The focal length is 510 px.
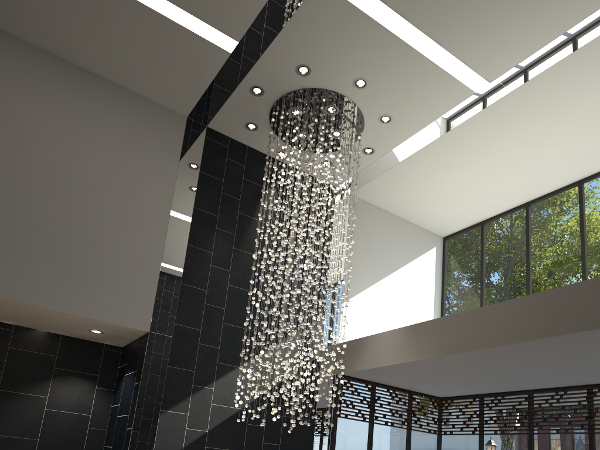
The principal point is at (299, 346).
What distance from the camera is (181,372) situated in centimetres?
647

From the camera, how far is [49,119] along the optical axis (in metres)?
6.04

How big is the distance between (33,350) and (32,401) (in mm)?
677

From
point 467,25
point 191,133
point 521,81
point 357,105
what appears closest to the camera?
point 467,25

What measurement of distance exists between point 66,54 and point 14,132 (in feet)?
4.08

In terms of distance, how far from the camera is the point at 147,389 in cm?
620

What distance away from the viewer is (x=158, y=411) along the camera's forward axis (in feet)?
20.4

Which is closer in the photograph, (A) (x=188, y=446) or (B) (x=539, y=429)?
(A) (x=188, y=446)

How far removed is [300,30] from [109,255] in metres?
3.37

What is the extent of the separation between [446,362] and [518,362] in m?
0.84

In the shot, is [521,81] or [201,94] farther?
[201,94]

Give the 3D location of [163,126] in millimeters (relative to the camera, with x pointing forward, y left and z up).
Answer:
(6854, 1856, 2986)

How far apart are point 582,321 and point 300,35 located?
423 cm

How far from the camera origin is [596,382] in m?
6.65

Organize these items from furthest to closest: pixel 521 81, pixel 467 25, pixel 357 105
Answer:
pixel 357 105, pixel 521 81, pixel 467 25

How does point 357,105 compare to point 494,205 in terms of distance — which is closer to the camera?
point 357,105

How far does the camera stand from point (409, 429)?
8.39m

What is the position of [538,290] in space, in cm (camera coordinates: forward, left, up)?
(781, -369, 87)

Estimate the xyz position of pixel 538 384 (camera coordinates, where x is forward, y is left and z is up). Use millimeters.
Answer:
(7103, -3348, -538)

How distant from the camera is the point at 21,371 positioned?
21.7ft

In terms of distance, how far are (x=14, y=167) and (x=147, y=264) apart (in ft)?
5.85

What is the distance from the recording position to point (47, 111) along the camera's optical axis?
6.04 metres

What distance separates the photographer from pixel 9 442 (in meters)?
6.43
